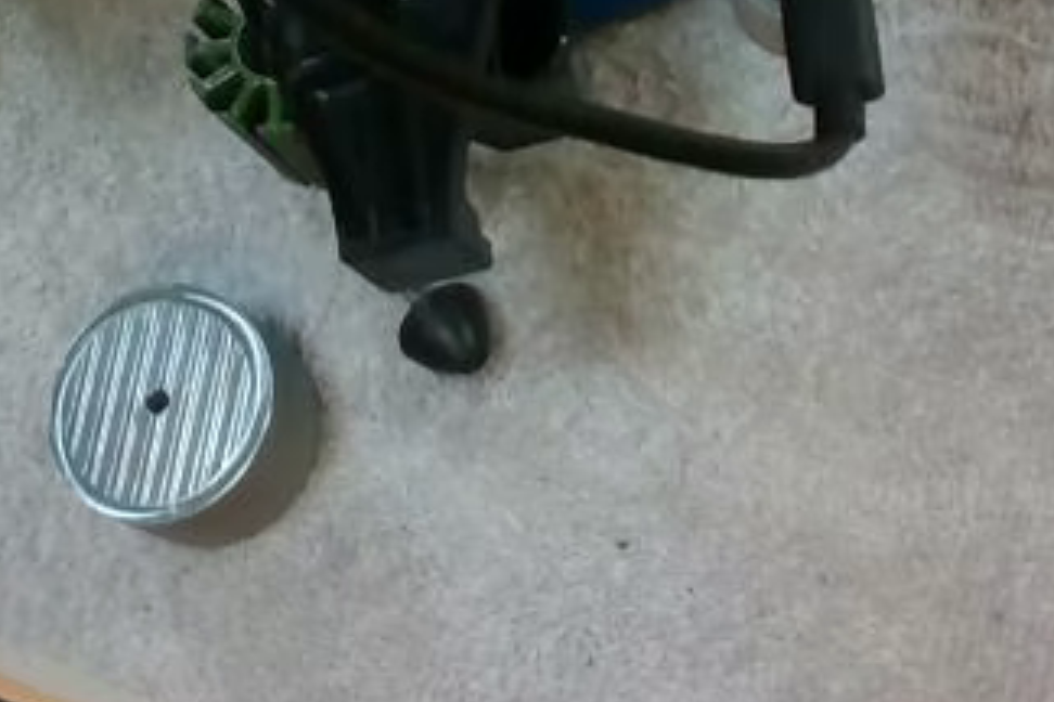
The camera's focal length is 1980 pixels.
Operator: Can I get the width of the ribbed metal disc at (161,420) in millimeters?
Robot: approx. 48 millimeters
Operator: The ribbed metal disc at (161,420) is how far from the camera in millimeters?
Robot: approx. 395 millimeters
